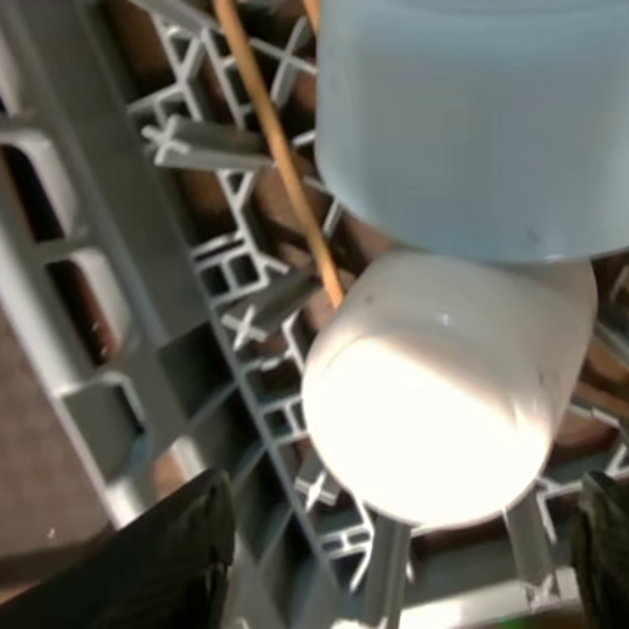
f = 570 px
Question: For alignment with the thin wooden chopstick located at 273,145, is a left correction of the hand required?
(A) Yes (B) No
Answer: (A) Yes

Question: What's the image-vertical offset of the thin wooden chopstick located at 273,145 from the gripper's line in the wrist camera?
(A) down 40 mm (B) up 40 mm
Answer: (B) up 40 mm

